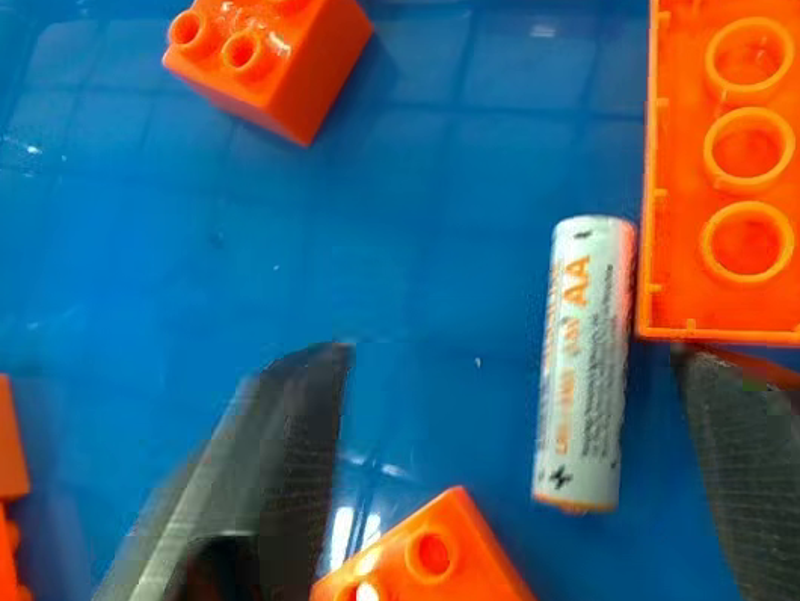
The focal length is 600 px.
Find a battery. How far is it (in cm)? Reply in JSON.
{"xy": [583, 361], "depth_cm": 9.9}
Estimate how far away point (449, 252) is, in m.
0.13
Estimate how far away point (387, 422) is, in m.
0.12
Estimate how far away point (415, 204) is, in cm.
13.1
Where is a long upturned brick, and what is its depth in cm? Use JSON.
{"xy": [756, 153], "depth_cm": 9.3}
